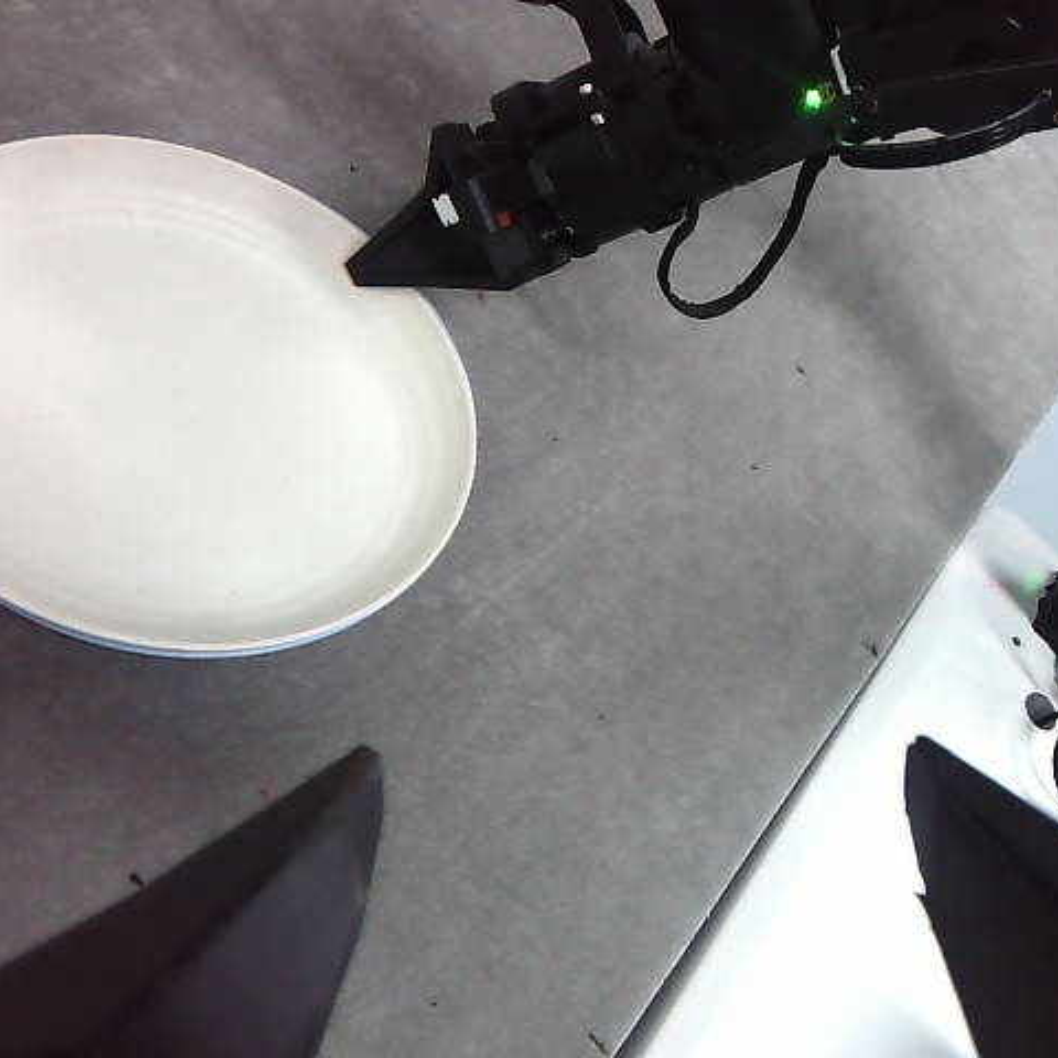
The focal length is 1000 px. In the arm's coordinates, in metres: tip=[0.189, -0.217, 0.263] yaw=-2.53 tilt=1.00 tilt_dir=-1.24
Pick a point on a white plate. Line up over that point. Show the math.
White plate: at (201, 446)
Spot straight below the gripper: (335, 1027)
Error right in the picture ~ -0.080 m
Error up in the picture ~ 0.176 m
Picture right, in the arm's axes = (cos(yaw), sin(yaw)) = (cos(-2.53), sin(-2.53)) = (-0.819, -0.574)
Picture up, in the arm's axes = (-sin(yaw), cos(yaw)) = (0.574, -0.819)
Move = error right * picture right + error up * picture up = -0.080 * (-0.819, -0.574) + 0.176 * (0.574, -0.819) = (0.167, -0.098) m
New position = tip + move = (0.189, -0.217) + (0.167, -0.098) = (0.356, -0.315) m
Distance to move = sqrt(0.167**2 + (-0.098)**2) = 0.194 m
Already lined up (within 0.02 m)? 0.194 >= 0.02, so no
